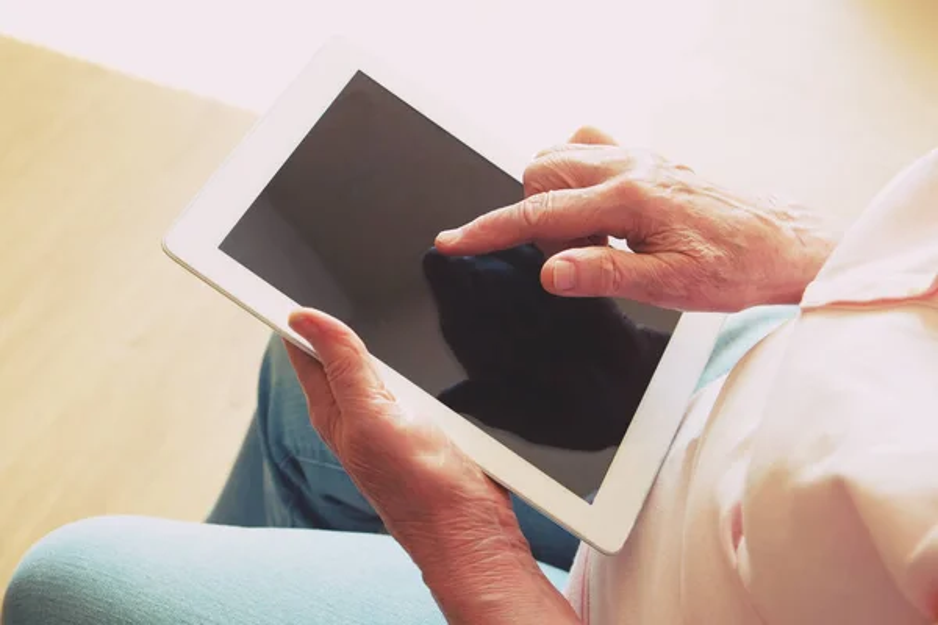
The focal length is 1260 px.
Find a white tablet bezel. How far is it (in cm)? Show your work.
Position in the image: (463, 433)
Edges: (243, 142), (651, 480)
Span in pixels = √((651 − 243)² + (480 − 142)²) = 530 px
Real span ≈ 23.2 cm
Distance from the camera = focal length × real span ÷ span in pixels = 1260 × 23.2 ÷ 530 = 55.2 cm
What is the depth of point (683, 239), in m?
0.553
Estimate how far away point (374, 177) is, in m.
0.587
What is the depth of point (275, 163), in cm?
56.8
